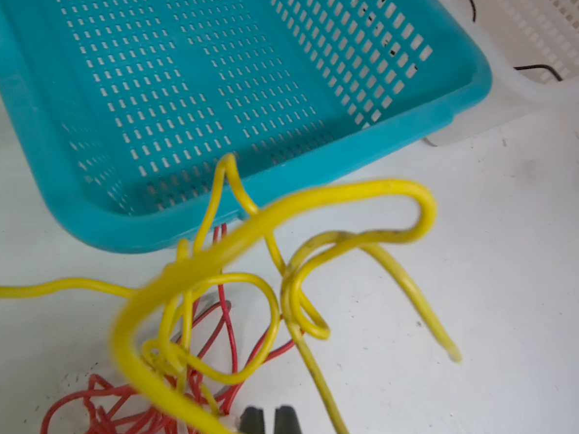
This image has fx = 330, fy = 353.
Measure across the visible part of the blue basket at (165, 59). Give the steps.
True size ≈ 24.1 cm
Edges: (4, 100), (480, 100)
Apparent size = 480 - 4 = 476 px
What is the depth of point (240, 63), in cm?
30.6
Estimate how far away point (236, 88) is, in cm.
29.3
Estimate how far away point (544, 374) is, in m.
0.256
